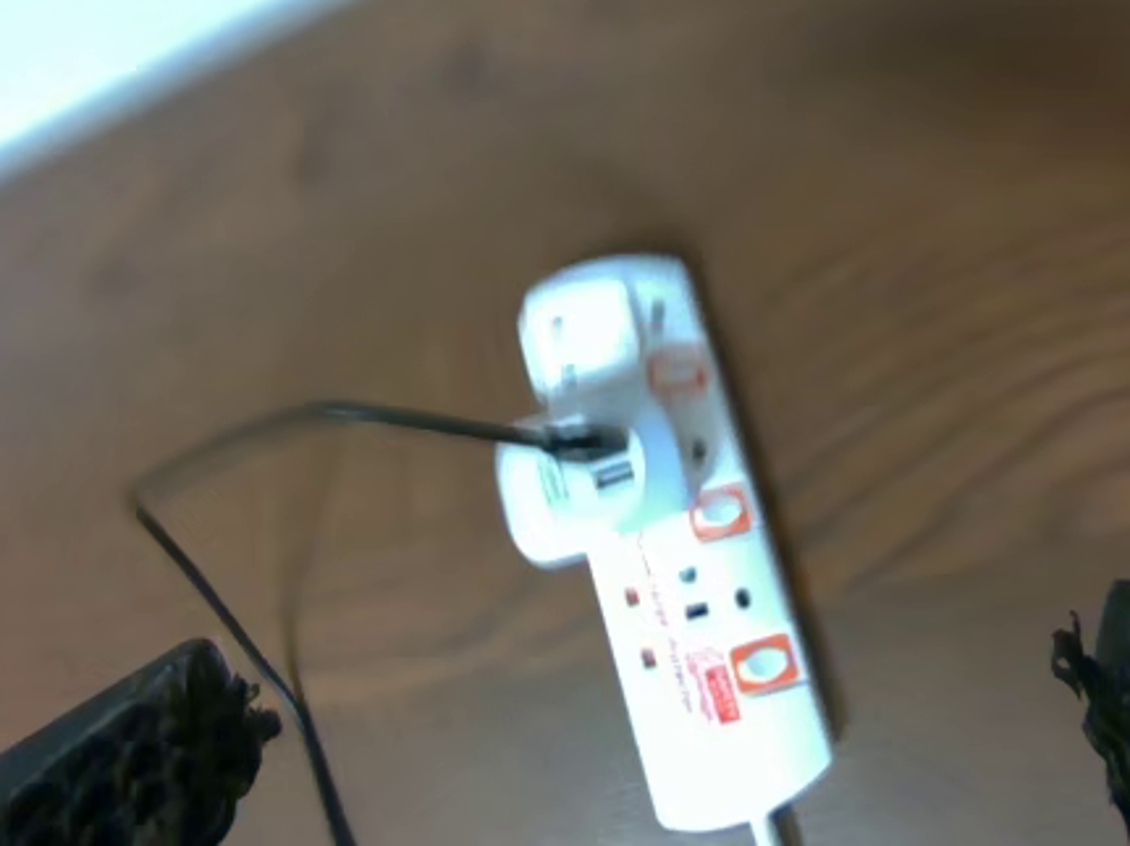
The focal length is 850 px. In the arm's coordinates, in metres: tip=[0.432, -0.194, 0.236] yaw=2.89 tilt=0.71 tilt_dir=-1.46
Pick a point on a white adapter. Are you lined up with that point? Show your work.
White adapter: pixel (648, 509)
Spot straight below the gripper: (823, 605)
Offset right in the picture ≈ -0.051 m
Offset up in the picture ≈ 0.032 m
Picture right, in the arm's axes = (cos(yaw), sin(yaw)) = (cos(2.89), sin(2.89)) = (-0.969, 0.249)
Picture up, in the arm's axes = (-sin(yaw), cos(yaw)) = (-0.249, -0.969)
Move = offset right × picture right + offset up × picture up = -0.051 × (-0.969, 0.249) + 0.032 × (-0.249, -0.969) = (0.041, -0.044) m
New position = tip + move = (0.432, -0.194) + (0.041, -0.044) = (0.473, -0.238) m
Distance to move = √(0.041² + (-0.044)²) = 0.060 m
Lined up (within 0.02 m)? 0.060 ≥ 0.02, so no
